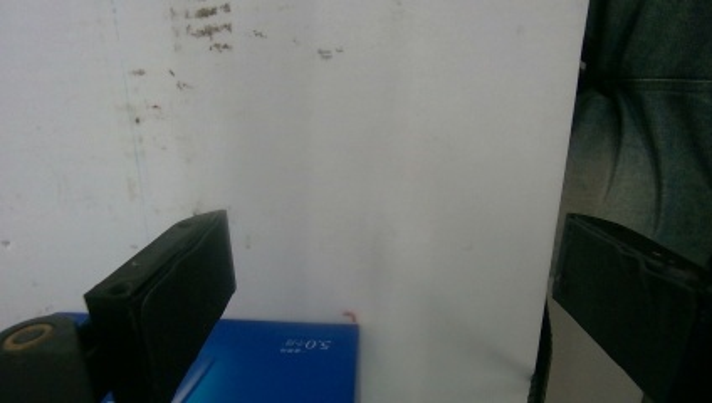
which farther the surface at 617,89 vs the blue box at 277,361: surface at 617,89
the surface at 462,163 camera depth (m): 0.248
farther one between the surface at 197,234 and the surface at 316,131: surface at 316,131
